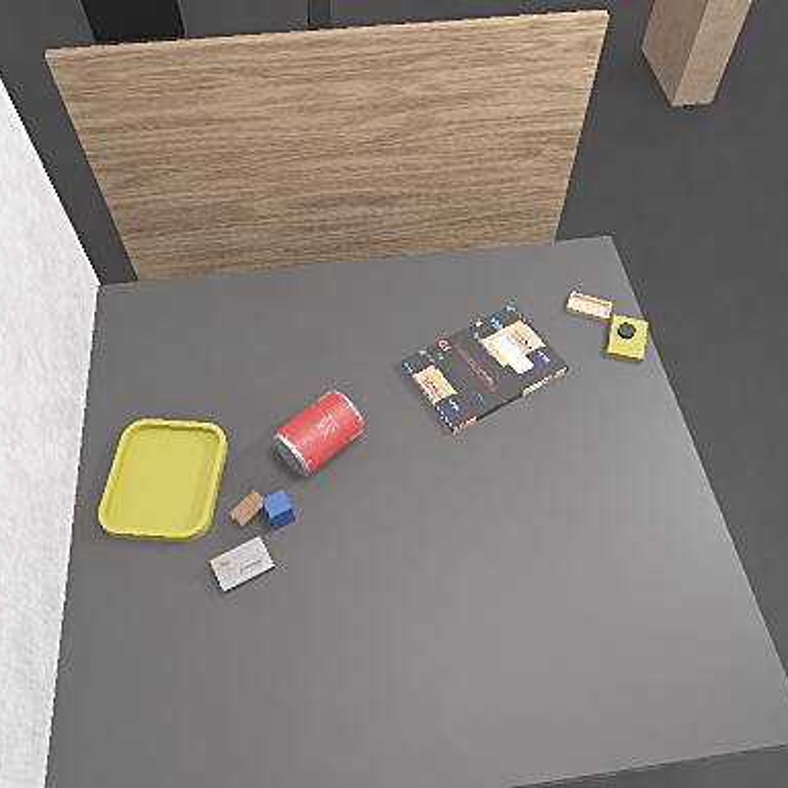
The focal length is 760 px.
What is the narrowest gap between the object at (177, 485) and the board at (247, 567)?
~43 mm
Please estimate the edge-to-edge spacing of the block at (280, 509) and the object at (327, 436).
~40 mm
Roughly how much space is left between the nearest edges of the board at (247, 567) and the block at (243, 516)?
~24 mm
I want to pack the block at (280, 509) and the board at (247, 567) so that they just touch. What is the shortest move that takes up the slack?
~21 mm
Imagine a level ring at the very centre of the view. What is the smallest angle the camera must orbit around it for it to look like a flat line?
~57°
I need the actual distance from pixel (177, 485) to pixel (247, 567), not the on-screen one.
~166 mm
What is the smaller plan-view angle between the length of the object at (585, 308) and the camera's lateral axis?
~21°
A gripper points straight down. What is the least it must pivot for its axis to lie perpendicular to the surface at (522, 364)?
~0°
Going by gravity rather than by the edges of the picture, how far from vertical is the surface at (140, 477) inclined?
~90°
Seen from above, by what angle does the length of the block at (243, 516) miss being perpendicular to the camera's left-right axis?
~41°
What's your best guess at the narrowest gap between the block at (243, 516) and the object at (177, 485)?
~25 mm
